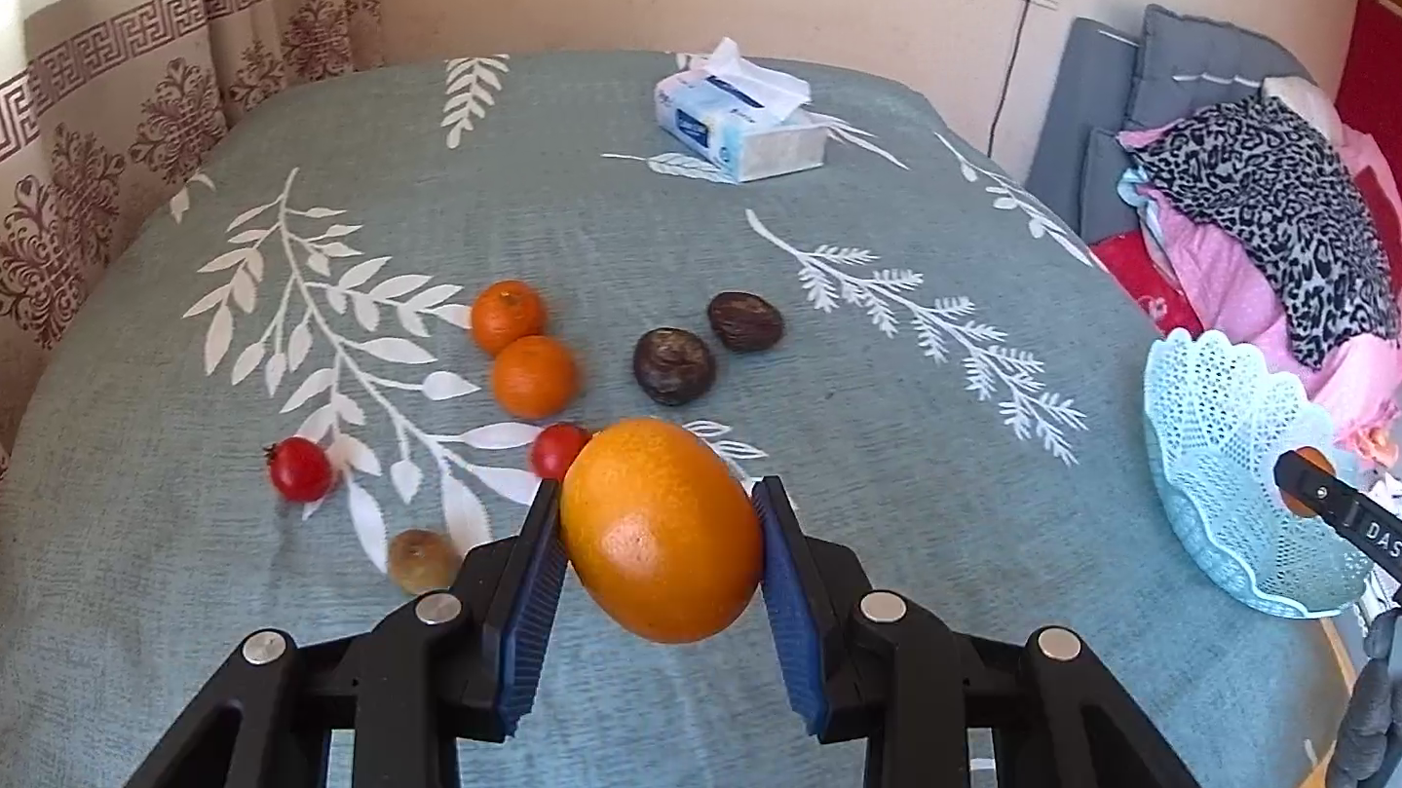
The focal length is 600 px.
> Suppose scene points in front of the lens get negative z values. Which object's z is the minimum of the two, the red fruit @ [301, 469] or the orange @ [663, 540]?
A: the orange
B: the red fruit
B: the red fruit
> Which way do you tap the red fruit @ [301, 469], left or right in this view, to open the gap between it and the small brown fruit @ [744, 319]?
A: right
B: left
B: left
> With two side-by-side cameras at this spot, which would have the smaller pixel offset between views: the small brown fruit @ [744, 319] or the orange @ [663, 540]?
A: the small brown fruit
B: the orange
A: the small brown fruit
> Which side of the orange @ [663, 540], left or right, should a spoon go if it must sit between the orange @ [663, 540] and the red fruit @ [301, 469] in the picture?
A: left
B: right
A: left
